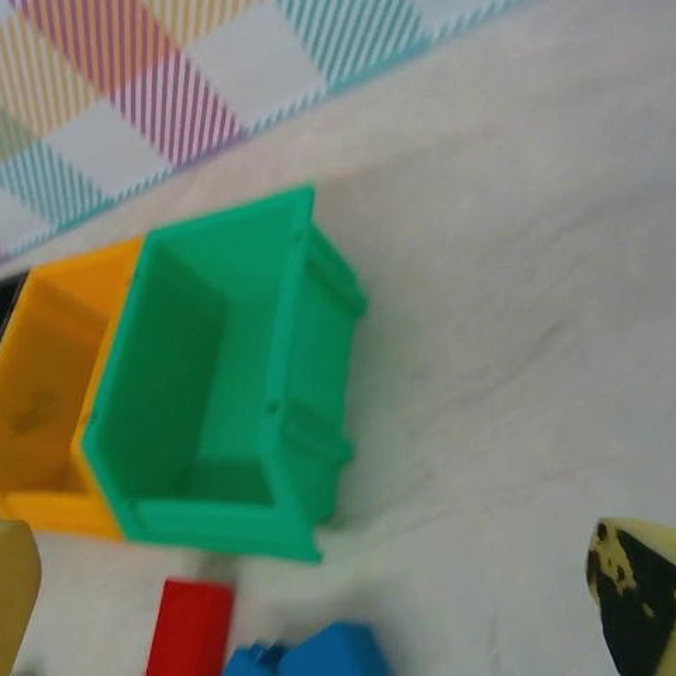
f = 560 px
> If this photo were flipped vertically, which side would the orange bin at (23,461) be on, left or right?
Left
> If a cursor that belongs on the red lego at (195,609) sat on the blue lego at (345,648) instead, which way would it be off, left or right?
Right
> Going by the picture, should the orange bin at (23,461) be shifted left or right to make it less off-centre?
Right
